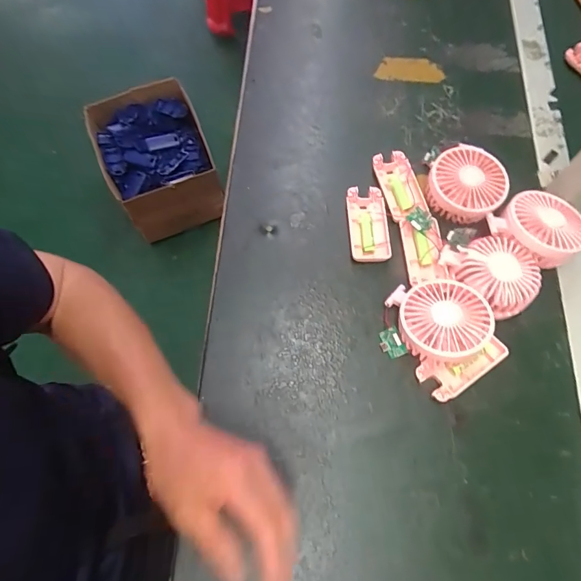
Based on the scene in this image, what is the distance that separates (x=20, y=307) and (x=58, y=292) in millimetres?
44

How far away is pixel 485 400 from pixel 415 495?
0.12 meters

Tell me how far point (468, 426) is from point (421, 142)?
0.36 meters

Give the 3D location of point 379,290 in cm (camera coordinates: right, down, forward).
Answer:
(10.0, 0.0, 44.5)

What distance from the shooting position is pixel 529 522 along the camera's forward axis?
37.5cm

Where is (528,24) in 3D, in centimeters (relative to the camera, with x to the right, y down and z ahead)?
(35.6, -39.8, 59.7)

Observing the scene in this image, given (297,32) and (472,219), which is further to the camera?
(297,32)

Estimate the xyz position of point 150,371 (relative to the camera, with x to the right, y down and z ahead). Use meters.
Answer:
(-0.133, 0.076, 0.377)

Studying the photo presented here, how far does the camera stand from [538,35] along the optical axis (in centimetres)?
59.8

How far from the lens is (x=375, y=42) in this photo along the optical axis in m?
0.60

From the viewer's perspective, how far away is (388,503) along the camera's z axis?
0.38 m

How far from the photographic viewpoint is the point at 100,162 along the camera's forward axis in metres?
1.07

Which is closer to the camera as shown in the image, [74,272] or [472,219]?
[74,272]

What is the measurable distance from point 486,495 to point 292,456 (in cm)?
18.9

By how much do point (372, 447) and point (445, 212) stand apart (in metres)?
0.28

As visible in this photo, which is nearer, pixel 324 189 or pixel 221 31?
pixel 324 189

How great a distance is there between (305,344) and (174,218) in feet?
2.81

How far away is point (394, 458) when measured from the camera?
392 mm

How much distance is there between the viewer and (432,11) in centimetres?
61.9

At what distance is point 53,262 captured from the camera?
1.348ft

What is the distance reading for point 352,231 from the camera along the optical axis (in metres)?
0.47

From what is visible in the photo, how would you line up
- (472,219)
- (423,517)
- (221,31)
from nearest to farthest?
(423,517)
(472,219)
(221,31)

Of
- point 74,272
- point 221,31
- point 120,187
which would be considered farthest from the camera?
point 221,31
